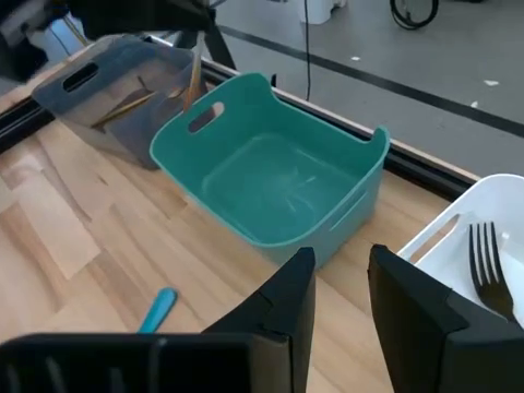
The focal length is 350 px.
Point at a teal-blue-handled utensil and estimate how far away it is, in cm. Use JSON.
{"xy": [167, 295], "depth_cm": 32.3}
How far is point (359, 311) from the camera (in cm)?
28.3
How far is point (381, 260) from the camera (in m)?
0.096
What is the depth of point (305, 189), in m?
0.365
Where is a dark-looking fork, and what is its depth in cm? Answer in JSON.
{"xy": [487, 277], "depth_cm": 26.5}
